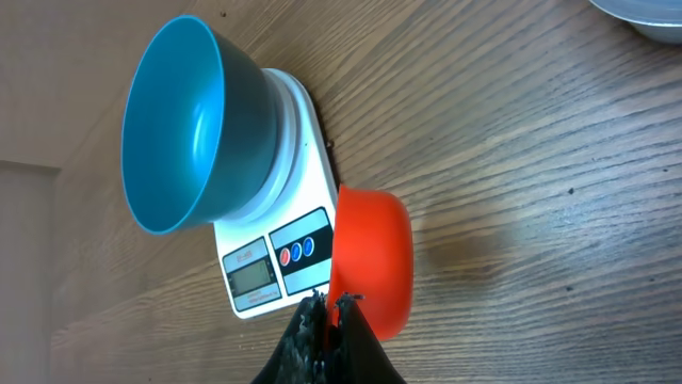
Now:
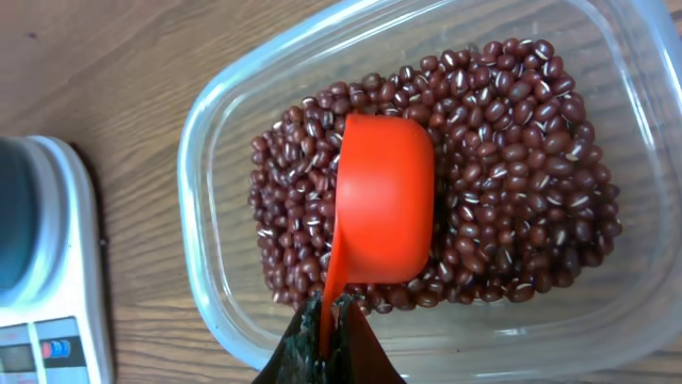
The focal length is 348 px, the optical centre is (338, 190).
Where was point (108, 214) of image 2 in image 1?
[327, 121]
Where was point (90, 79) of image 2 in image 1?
[290, 18]
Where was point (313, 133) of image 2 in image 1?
out of view
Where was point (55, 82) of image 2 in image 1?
[252, 38]
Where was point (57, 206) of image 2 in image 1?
[292, 107]
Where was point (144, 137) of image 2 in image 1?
[362, 35]
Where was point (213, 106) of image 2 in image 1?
out of view
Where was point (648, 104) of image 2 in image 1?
out of view
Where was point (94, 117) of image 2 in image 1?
[299, 46]
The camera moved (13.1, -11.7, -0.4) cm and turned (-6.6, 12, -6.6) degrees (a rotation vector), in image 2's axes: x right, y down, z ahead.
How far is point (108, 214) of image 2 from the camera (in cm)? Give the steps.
Match in image 1: (327, 121)
Lens distortion: small
Without the rotation = (327, 121) rotated by (6.6, -12, 6.6) degrees = (262, 70)
Shift in x = 262 - 108 = 154 px
Pixels from centre = 262 - 338 = -76 px
Depth = (focal length * move right - pixels from centre * move ahead) / shift = (348 * 13.1 - (-76) * (-0.4)) / 154 = (4558.8 - 30.4) / 154 = 4528.4 / 154 = 29.4 cm
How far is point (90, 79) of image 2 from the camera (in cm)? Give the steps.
Match in image 1: (290, 18)
Lens distortion: small
Without the rotation = (290, 18) rotated by (6.6, -12, 6.6) degrees = (232, -55)
Shift in x = 232 - 90 = 142 px
Pixels from centre = 232 - 338 = -106 px
Depth = (focal length * move right - pixels from centre * move ahead) / shift = (348 * 13.1 - (-106) * (-0.4)) / 142 = (4558.8 - 42.4) / 142 = 4516.4 / 142 = 31.8 cm
